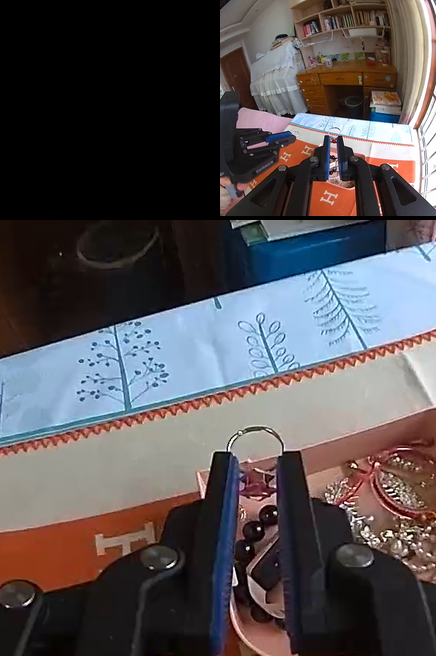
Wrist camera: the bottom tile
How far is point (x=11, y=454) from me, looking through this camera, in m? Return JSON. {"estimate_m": 0.384}
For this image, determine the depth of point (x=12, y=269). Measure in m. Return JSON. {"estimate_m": 1.149}
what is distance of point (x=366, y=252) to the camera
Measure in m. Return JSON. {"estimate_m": 0.778}
